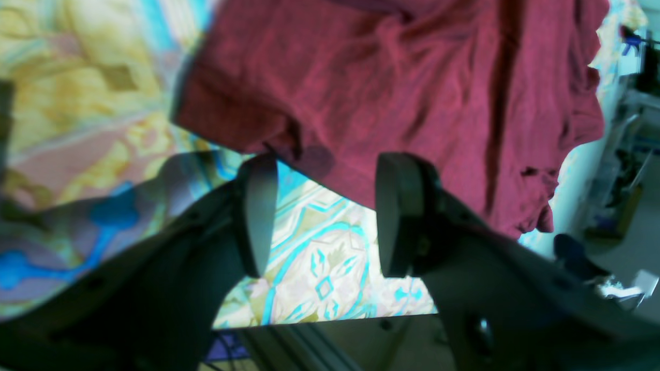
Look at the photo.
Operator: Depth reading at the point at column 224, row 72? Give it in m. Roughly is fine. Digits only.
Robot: 0.11
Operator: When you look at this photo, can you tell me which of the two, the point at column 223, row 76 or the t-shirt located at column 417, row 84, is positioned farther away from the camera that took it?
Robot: t-shirt located at column 417, row 84
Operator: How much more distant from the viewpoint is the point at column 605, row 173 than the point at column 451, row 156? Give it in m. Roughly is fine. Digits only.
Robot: 0.83
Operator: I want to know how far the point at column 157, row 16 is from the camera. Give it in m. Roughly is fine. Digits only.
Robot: 0.09
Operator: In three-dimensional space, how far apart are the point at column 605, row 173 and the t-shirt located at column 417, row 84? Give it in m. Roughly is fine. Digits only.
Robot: 1.32
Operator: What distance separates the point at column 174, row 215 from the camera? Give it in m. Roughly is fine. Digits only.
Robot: 0.11
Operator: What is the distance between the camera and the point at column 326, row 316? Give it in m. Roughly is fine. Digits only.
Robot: 0.19
